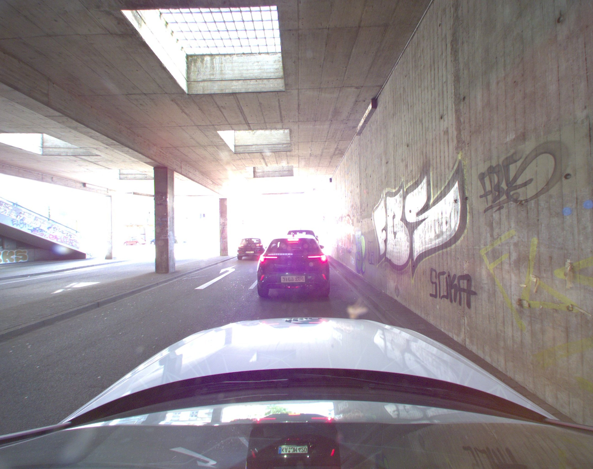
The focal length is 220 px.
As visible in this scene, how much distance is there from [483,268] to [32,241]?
2129 cm

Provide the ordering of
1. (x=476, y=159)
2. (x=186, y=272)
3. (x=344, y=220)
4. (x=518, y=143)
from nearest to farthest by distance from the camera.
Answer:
(x=518, y=143), (x=476, y=159), (x=186, y=272), (x=344, y=220)

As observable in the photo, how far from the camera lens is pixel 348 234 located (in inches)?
362

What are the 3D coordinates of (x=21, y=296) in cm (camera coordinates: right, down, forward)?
(-741, 165, 589)

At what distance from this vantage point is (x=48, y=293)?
20.5ft

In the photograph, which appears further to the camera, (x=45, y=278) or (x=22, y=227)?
(x=22, y=227)

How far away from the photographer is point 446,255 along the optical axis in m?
3.09

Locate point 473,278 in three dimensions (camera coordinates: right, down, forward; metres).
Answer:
(2.04, 0.53, 2.63)

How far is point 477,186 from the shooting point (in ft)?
8.35

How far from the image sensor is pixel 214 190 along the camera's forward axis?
13320 mm

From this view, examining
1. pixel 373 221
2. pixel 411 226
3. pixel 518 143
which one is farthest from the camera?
pixel 373 221

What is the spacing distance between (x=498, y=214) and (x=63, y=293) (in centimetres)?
888

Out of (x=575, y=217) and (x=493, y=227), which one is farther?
(x=493, y=227)

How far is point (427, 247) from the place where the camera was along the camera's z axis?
3570mm

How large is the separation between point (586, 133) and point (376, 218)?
4295 millimetres

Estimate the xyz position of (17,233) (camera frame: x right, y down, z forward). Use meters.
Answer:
(-15.74, 0.04, 12.31)

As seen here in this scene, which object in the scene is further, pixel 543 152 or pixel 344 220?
pixel 344 220

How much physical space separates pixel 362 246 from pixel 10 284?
39.7ft

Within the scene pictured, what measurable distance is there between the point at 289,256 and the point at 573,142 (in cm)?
430

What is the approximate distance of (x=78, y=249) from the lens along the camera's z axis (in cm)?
1502

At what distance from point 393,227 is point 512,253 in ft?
8.90

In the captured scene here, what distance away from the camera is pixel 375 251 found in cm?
593

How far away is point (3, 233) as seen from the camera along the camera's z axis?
1234 centimetres
